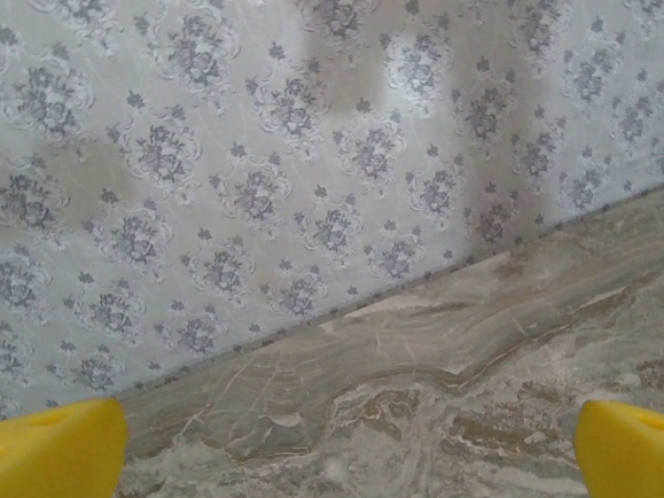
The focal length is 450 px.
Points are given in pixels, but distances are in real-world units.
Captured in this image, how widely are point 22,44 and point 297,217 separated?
0.249 metres

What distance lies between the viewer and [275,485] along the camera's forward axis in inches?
14.34

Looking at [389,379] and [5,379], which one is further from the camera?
[5,379]

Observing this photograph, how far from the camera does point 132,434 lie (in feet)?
1.457

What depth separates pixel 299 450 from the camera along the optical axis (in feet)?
1.259

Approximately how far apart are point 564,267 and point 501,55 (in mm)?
225

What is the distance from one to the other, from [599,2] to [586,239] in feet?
0.768

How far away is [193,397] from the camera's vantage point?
463 millimetres

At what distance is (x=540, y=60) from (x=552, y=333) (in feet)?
0.838

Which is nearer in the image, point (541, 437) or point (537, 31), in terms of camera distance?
point (541, 437)

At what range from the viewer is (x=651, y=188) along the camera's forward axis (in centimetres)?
52.9

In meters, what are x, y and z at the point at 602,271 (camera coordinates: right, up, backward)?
(0.276, -0.023, -0.449)

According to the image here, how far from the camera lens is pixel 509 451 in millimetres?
335

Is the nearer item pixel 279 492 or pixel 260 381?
pixel 279 492

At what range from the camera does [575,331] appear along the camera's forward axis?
0.404 m

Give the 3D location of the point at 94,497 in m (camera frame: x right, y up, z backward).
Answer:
(-0.045, -0.047, -0.084)

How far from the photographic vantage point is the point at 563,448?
327 millimetres

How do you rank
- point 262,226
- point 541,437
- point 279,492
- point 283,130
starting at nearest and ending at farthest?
1. point 541,437
2. point 279,492
3. point 283,130
4. point 262,226

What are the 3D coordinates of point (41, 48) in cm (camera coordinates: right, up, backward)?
(-20.7, 14.3, -32.6)

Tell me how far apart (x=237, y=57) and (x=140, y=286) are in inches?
9.19

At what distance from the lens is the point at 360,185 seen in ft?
1.447

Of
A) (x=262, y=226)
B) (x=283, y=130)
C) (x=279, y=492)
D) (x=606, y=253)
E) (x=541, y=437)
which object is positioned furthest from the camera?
(x=606, y=253)

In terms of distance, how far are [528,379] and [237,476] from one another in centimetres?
26.2
